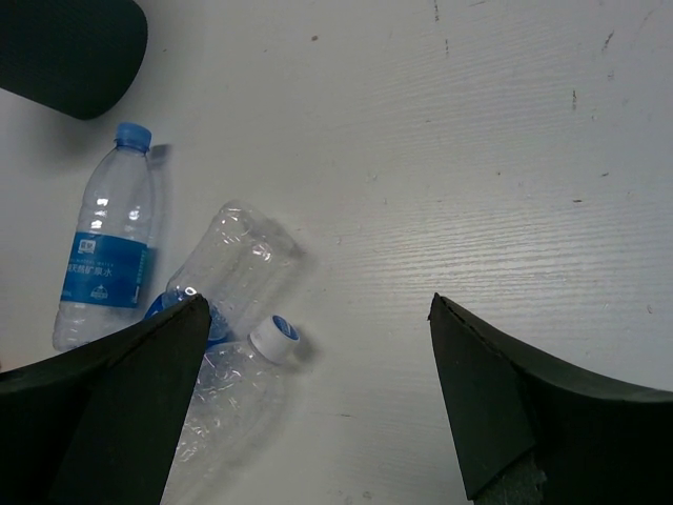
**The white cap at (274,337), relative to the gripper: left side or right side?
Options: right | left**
left

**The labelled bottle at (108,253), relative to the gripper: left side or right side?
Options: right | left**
left

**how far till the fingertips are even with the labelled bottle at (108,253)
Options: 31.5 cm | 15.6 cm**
15.6 cm

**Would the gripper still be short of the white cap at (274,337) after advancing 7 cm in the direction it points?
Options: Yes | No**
No

